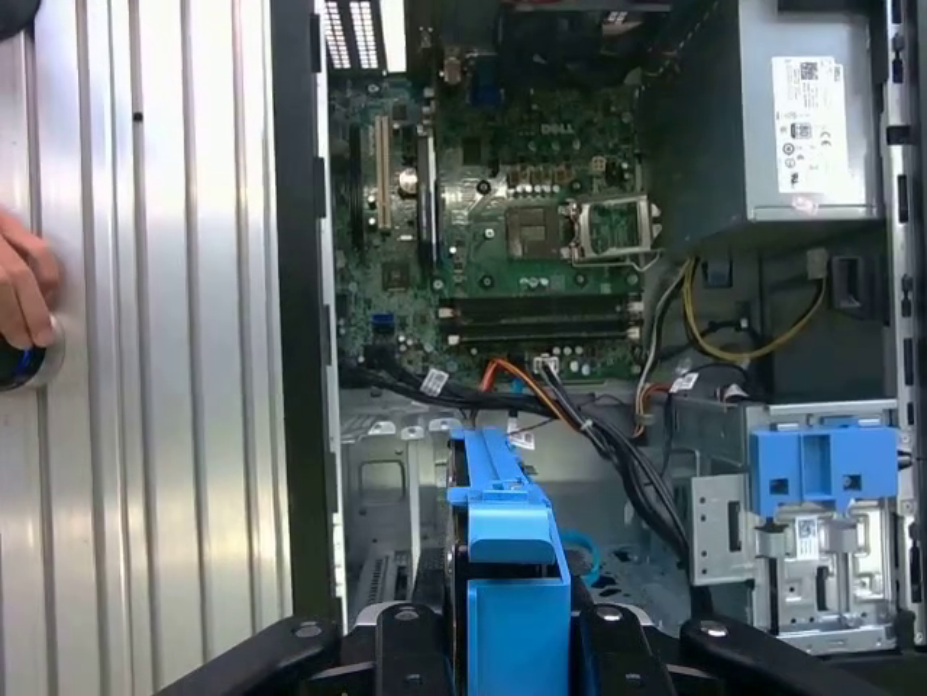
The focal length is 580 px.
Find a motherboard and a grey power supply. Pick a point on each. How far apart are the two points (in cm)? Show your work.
Motherboard: pixel (494, 221), depth ≈ 45.5 cm
Grey power supply: pixel (758, 122), depth ≈ 32.4 cm
Difference across the image ≈ 14.5 cm
Depth difference = 45.5 - 32.4 = 13.1 cm
Straight-line distance = √(difference across the image² + depth difference²) = √(14.5² + 13.1²) = 19.5 cm
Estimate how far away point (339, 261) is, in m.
0.44
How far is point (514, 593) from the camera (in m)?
0.12
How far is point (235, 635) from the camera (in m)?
0.46
